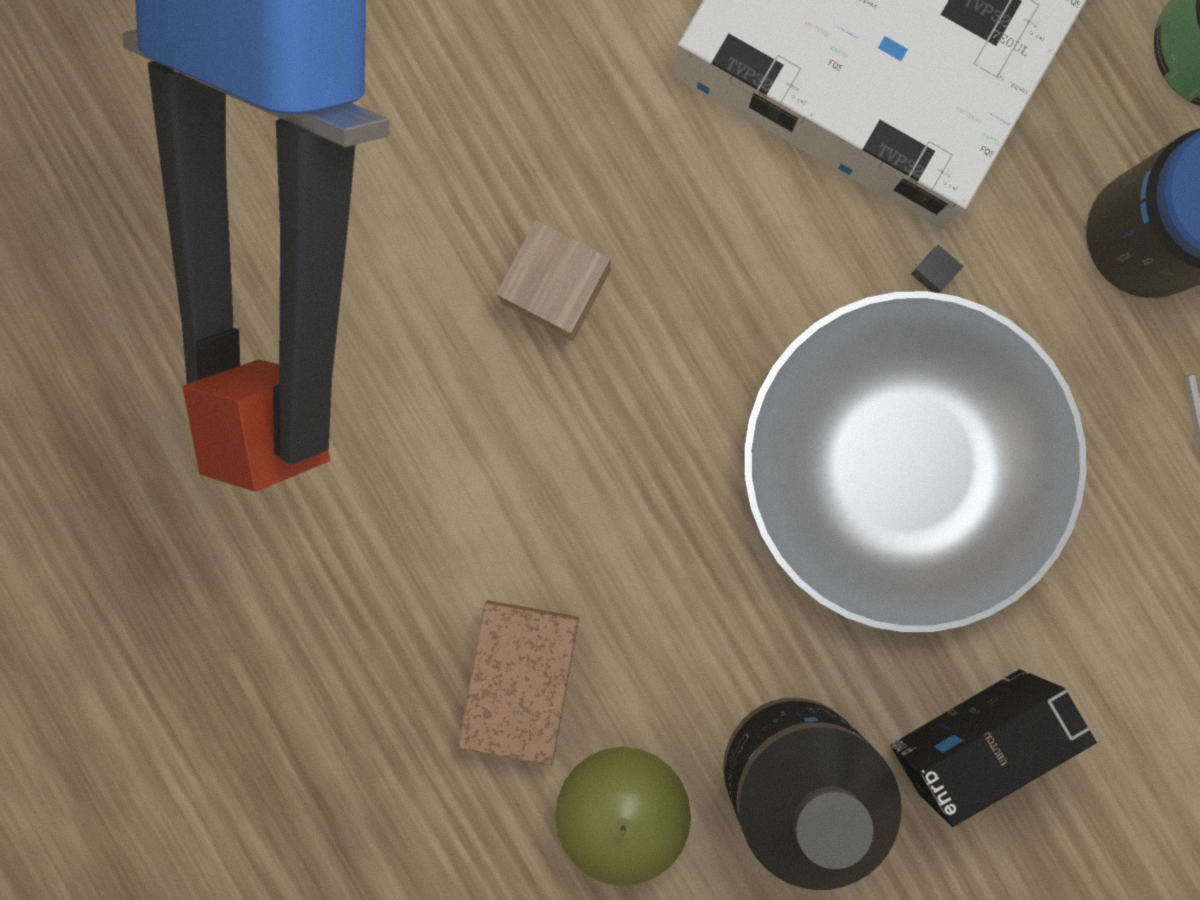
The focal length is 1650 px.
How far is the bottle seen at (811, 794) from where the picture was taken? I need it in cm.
65.9

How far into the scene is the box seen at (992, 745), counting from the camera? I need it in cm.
72.0

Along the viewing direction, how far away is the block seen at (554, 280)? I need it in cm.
77.3

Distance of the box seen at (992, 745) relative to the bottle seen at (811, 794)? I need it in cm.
10.7

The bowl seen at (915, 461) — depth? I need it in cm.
80.4

